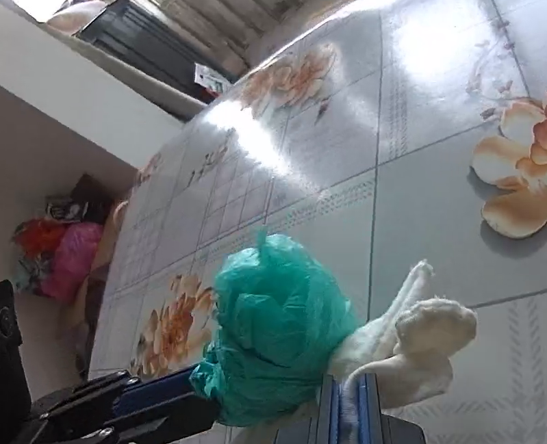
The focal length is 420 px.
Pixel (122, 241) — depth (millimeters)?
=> That's 589 millimeters.
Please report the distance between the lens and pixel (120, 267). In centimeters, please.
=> About 54 centimeters from the camera.
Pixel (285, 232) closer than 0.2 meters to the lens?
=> No
